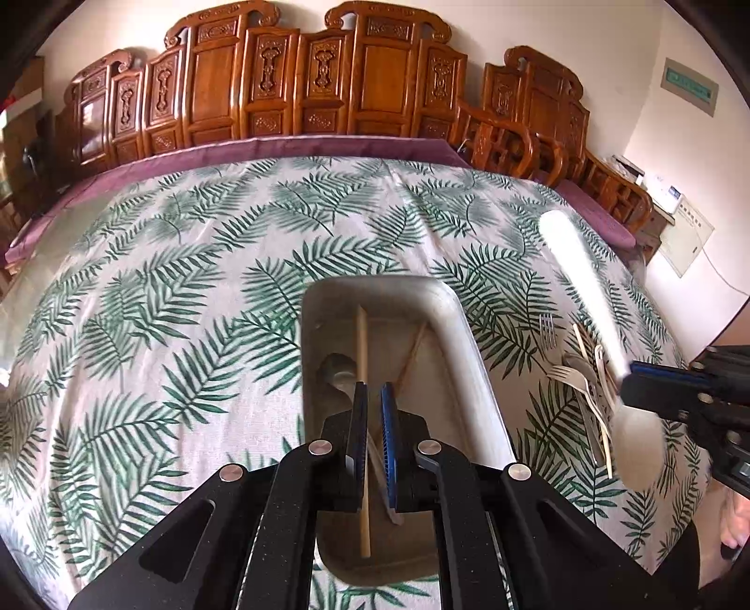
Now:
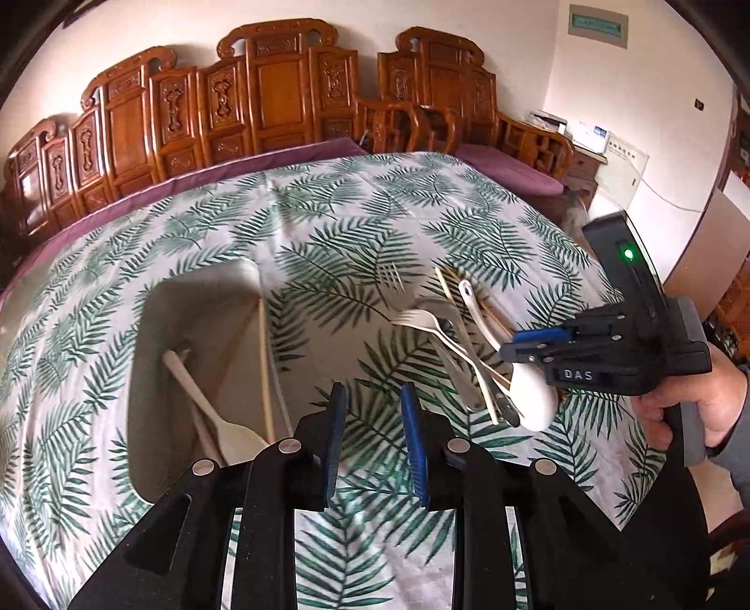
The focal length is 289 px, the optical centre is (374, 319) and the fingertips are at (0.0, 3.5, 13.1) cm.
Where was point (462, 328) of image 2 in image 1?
[595, 390]
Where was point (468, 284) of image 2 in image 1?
[601, 347]
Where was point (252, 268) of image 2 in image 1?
[442, 292]
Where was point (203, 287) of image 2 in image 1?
[372, 297]
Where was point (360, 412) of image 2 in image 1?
[528, 461]
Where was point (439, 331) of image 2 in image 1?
[588, 393]
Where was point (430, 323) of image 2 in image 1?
[582, 384]
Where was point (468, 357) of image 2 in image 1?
[600, 417]
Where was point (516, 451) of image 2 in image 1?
[617, 501]
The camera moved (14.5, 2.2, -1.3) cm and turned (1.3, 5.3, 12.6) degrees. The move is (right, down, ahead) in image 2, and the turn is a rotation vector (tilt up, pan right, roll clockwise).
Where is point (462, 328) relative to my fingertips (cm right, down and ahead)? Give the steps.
Match in image 1: (595, 390)
Lens distortion: too large to triangulate
Estimated depth ≈ 27.8 cm
Right of the camera ≈ 8.7 cm
Down from the camera ≈ 0.9 cm
From the fingertips = (right, down, depth) − fingertips = (8.7, 0.9, 27.8) − (0.0, 3.5, 13.1) = (8.7, -2.6, 14.7) cm
Between the fingers? no
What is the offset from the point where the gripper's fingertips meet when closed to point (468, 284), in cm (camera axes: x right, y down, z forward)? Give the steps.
Match in image 1: (601, 347)
Lens distortion: too large to triangulate
Estimated depth ≈ 30.2 cm
Right of the camera ≈ 10.2 cm
Down from the camera ≈ -3.9 cm
From the fingertips = (right, down, depth) − fingertips = (10.2, -3.9, 30.2) − (0.0, 3.5, 13.1) = (10.2, -7.4, 17.1) cm
Between the fingers? no
